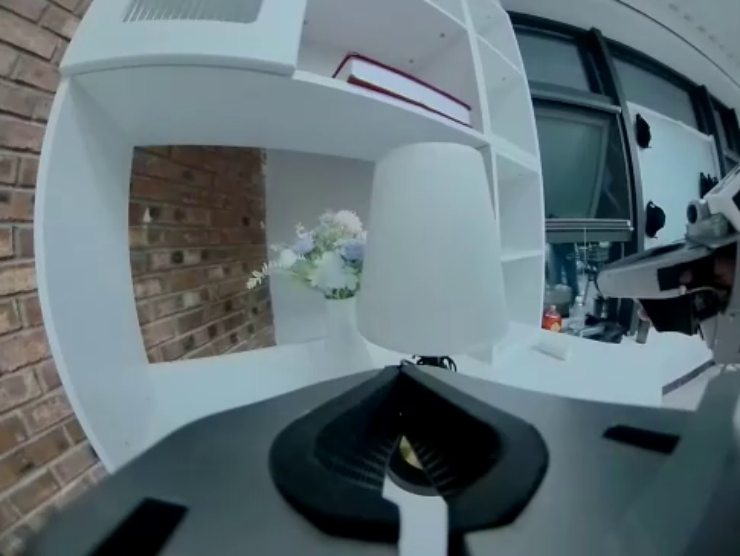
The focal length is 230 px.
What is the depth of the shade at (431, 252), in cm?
18.1
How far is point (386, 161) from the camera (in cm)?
19.8
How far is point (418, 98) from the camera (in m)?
0.335
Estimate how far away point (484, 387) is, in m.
0.083
